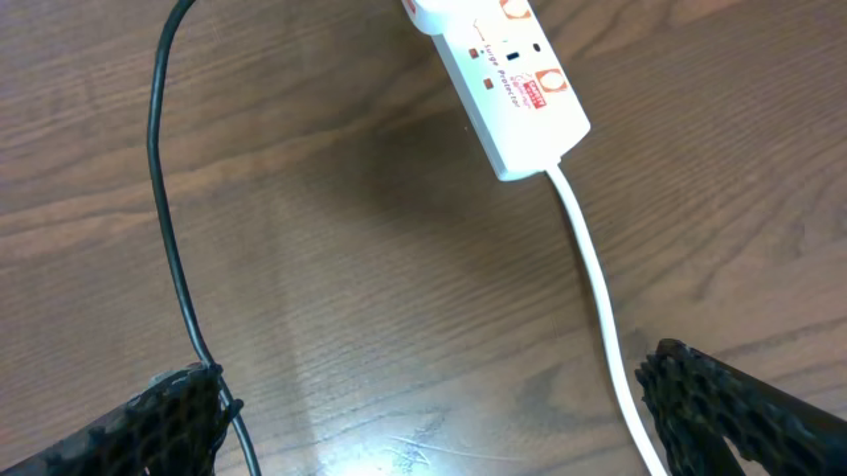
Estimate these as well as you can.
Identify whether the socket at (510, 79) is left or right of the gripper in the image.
Right, as far as I can tell.
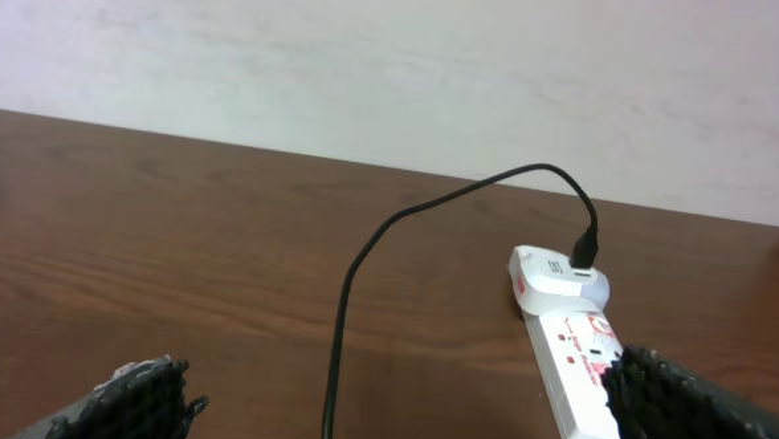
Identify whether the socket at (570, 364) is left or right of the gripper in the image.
Right, as far as I can tell.
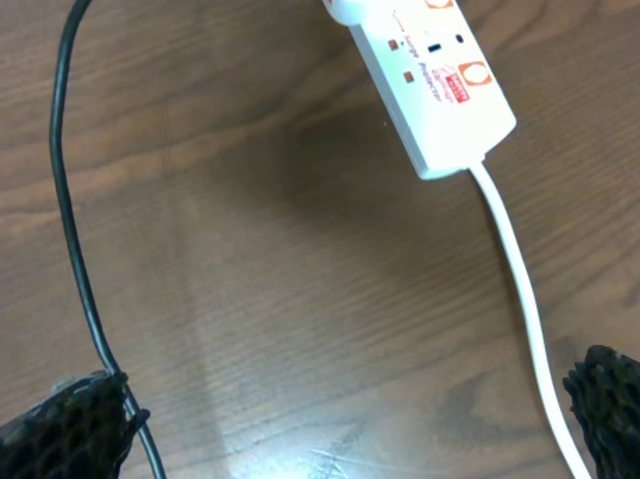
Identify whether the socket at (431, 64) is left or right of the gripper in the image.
Right, as far as I can tell.
